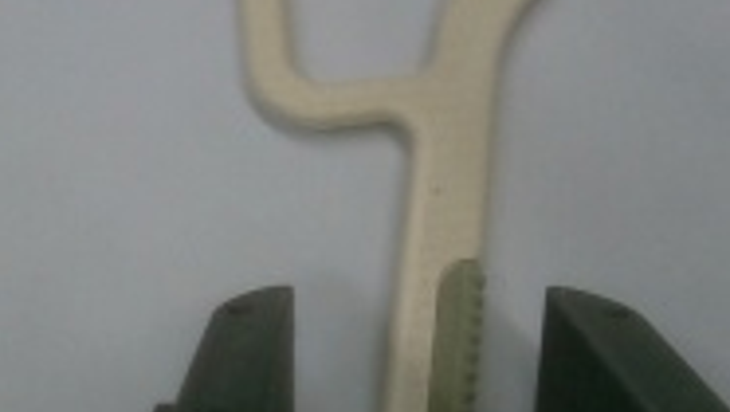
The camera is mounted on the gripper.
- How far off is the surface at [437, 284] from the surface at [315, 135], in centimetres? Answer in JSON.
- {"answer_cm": 2.9}
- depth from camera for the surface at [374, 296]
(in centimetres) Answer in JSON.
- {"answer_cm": 11.7}
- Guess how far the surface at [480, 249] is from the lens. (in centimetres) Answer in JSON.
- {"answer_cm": 11.8}
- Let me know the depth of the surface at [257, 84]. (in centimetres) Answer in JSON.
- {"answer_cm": 12.8}
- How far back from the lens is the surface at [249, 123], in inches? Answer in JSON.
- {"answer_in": 5.0}
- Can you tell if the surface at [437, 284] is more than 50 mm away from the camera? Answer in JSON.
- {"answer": true}
